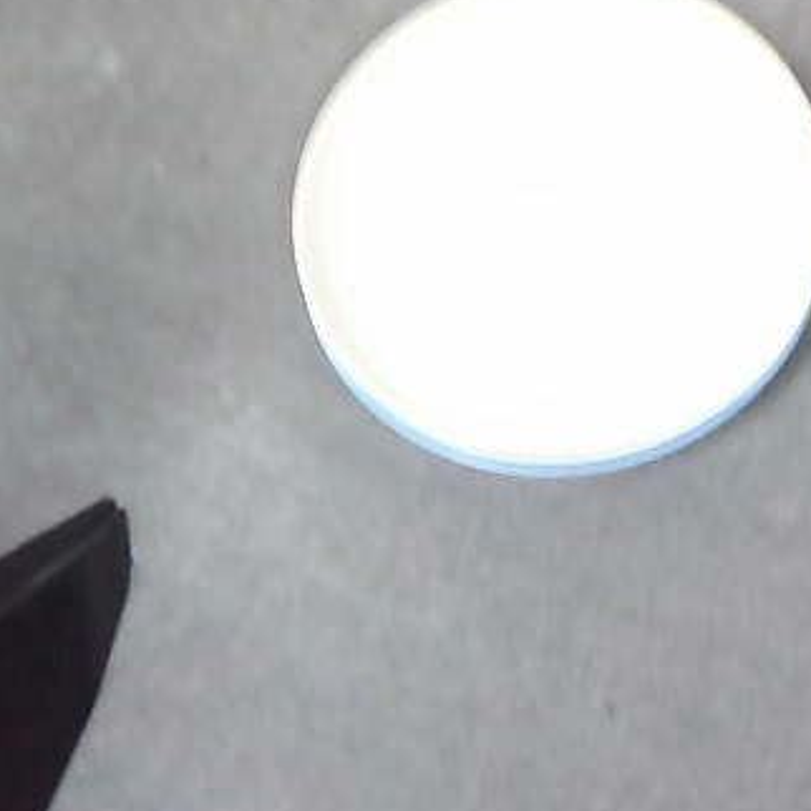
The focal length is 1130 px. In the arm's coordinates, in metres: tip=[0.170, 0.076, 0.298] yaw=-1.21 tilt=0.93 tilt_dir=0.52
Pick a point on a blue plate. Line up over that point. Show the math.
Blue plate: at (502, 454)
Going straight down, the gripper lands at: (668, 804)
Offset right in the image ~ -0.050 m
Offset up in the image ~ 0.111 m
Image right, in the arm's axes = (cos(yaw), sin(yaw)) = (cos(-1.21), sin(-1.21)) = (0.353, -0.936)
Image up, in the arm's axes = (-sin(yaw), cos(yaw)) = (0.936, 0.353)
Move = offset right * image right + offset up * image up = -0.050 * (0.353, -0.936) + 0.111 * (0.936, 0.353) = (0.086, 0.086) m
Target = tip + move = (0.170, 0.076) + (0.086, 0.086) = (0.256, 0.162) m
Distance to move = sqrt(0.086**2 + 0.086**2) = 0.122 m
Lined up before moving (within 0.02 m)? 0.122 >= 0.02, so no
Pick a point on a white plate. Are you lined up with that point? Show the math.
White plate: at (565, 212)
Going straight down, the gripper lands at: (668, 804)
Offset right in the image ~ -0.025 m
Offset up in the image ~ 0.217 m
Image right, in the arm's axes = (cos(yaw), sin(yaw)) = (cos(-1.21), sin(-1.21)) = (0.353, -0.936)
Image up, in the arm's axes = (-sin(yaw), cos(yaw)) = (0.936, 0.353)
Move = offset right * image right + offset up * image up = -0.025 * (0.353, -0.936) + 0.217 * (0.936, 0.353) = (0.194, 0.100) m
Target = tip + move = (0.170, 0.076) + (0.194, 0.100) = (0.364, 0.176) m
Distance to move = sqrt(0.194**2 + 0.100**2) = 0.218 m
Lined up (within 0.02 m)? 0.218 >= 0.02, so no
